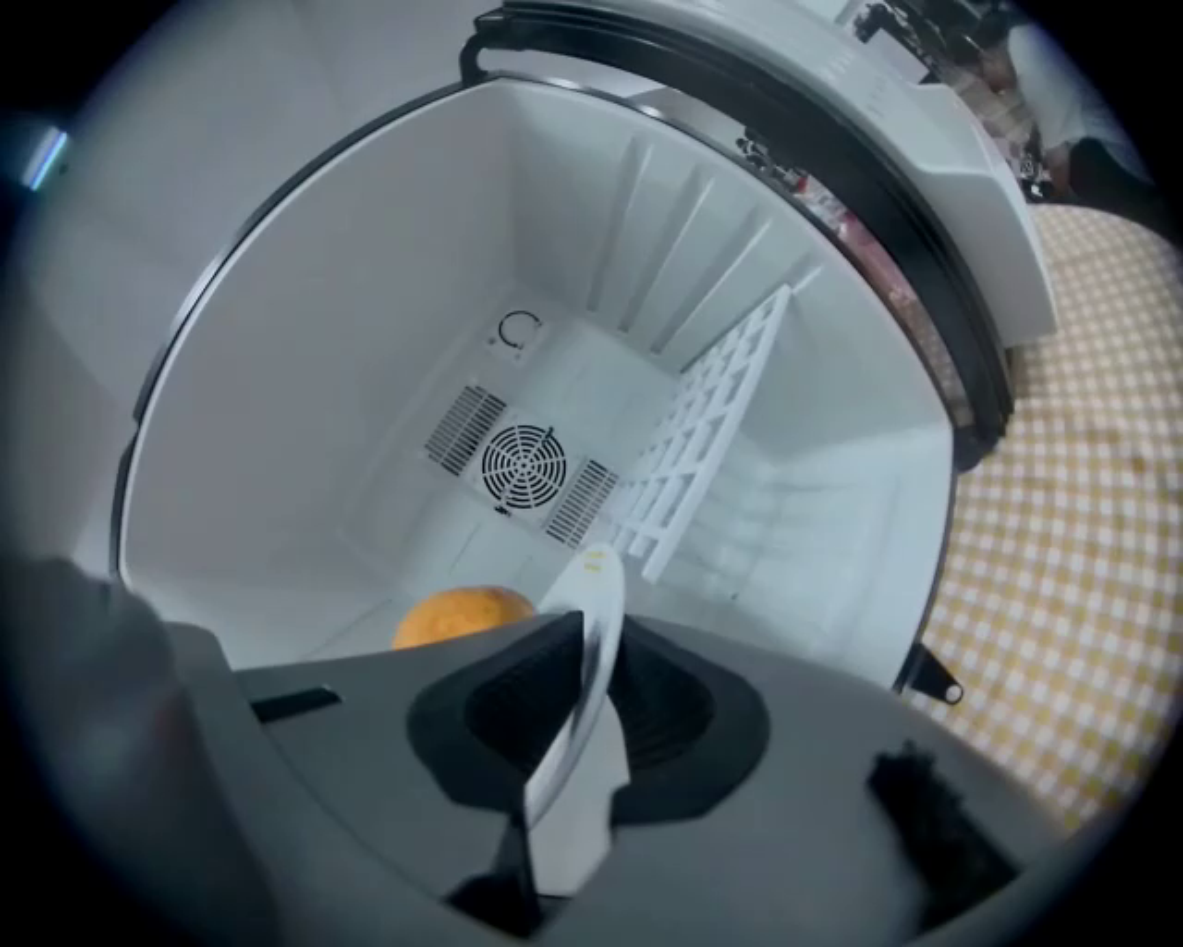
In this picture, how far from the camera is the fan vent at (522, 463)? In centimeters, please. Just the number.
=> 26.1
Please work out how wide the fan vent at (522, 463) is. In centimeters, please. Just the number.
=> 8.2
